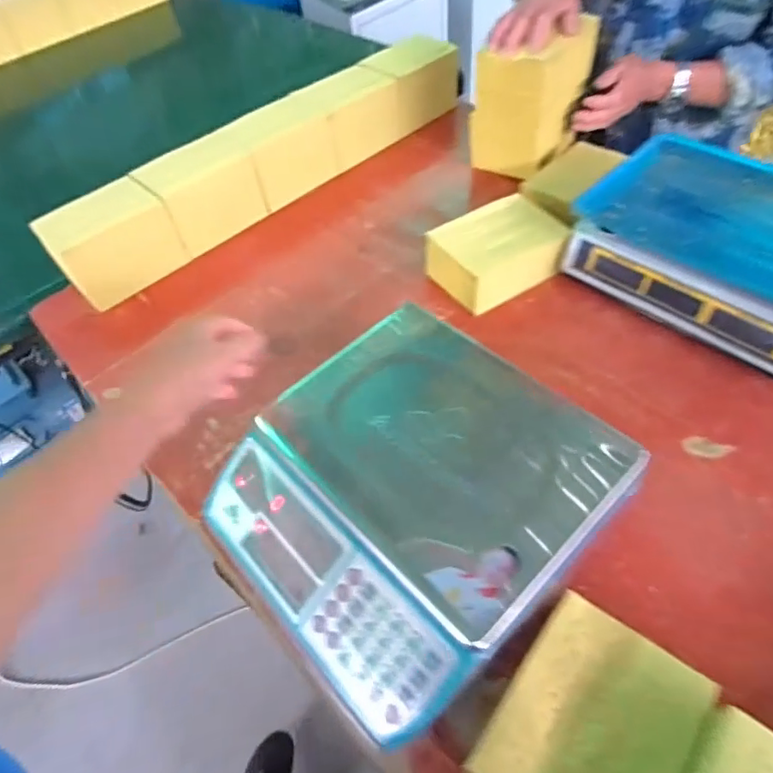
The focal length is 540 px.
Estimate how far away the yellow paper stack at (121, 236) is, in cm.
83.0
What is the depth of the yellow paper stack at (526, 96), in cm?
88.5
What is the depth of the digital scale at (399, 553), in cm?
51.1
